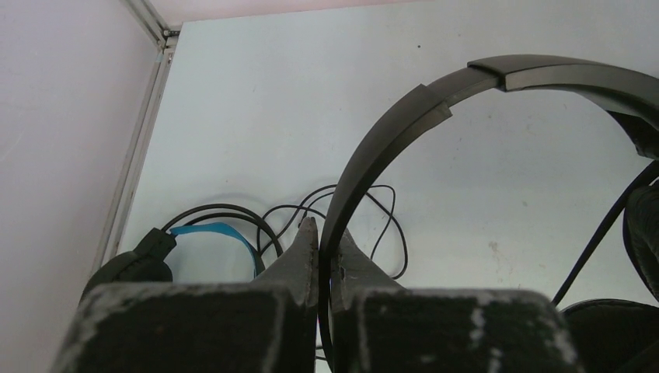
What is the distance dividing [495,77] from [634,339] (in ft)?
0.39

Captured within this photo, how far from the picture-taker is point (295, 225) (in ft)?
1.46

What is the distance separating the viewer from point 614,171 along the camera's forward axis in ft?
1.39

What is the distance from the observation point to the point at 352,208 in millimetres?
99

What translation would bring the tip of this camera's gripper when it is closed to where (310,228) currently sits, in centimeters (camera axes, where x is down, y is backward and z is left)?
(-0.2, 2.1, 0.6)

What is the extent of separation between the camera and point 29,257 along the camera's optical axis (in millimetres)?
417

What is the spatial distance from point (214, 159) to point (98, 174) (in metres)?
0.19

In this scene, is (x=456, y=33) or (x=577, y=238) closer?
(x=577, y=238)

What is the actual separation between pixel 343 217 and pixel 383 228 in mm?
341

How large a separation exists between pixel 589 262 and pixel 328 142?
0.36m

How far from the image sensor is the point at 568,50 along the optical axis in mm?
505

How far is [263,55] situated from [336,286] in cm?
56.9

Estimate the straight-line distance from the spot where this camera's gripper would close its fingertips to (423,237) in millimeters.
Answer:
300

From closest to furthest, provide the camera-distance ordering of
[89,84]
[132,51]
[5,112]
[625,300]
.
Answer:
[625,300], [5,112], [89,84], [132,51]

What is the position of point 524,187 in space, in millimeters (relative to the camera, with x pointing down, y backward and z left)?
(0, -429, -249)

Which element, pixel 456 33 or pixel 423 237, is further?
pixel 456 33

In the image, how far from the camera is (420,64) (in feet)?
1.73

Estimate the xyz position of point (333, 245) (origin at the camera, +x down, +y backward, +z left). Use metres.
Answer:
(0.018, -0.103, -0.001)

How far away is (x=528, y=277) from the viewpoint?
38.7 centimetres

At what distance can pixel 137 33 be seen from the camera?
615mm

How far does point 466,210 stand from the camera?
427 mm

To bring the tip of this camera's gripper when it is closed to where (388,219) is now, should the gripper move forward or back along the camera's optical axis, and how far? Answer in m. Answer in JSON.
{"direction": "forward", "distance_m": 0.286}

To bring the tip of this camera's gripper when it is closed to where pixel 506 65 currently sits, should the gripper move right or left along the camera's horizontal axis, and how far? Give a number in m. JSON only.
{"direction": "right", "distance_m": 0.049}

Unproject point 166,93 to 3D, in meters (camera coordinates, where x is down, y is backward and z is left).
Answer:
(-0.160, -0.569, 0.283)

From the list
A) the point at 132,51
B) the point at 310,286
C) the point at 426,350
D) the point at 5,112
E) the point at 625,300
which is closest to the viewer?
the point at 426,350

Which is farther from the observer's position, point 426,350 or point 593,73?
point 593,73

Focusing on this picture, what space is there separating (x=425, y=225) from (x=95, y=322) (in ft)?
1.38
